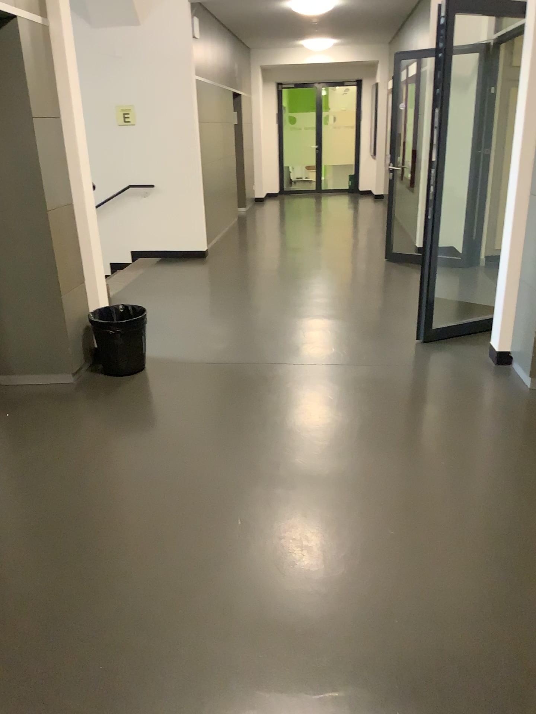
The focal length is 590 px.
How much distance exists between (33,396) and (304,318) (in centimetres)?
224

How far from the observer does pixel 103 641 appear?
1.86m

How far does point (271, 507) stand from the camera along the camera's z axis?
8.23 ft

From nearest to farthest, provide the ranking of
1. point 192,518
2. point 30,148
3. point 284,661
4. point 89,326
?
point 284,661, point 192,518, point 30,148, point 89,326

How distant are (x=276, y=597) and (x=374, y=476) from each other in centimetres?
86

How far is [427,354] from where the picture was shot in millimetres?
4090

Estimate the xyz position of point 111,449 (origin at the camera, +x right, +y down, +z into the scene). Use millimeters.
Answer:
(-786, 506, 3010)

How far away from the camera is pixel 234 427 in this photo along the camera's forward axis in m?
3.21

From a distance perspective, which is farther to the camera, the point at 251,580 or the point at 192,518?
the point at 192,518

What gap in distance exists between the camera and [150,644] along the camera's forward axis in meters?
1.85

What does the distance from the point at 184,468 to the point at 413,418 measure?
127 cm

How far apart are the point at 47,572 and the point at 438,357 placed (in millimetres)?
2814

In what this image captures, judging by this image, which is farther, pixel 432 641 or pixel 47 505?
pixel 47 505

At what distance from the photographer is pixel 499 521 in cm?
238

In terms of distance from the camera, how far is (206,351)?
4.29 meters

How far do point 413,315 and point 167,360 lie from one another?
2.06 metres

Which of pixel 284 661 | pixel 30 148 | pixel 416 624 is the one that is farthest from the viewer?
pixel 30 148

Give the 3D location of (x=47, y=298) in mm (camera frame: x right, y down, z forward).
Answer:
(-1336, -309, 3619)

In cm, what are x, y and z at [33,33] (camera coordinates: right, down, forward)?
(-129, -174, 328)

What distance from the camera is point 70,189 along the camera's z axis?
12.0ft

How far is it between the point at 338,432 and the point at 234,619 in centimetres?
134

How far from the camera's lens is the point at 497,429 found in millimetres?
3086

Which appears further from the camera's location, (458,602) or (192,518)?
(192,518)
